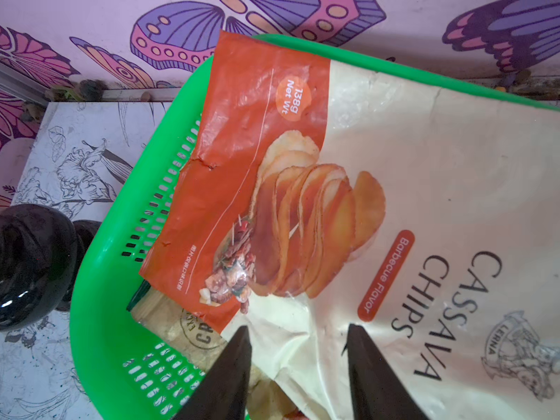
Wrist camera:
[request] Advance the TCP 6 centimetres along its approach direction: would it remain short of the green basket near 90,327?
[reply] No
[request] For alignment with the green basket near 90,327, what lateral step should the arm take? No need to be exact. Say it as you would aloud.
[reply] Left fifteen centimetres
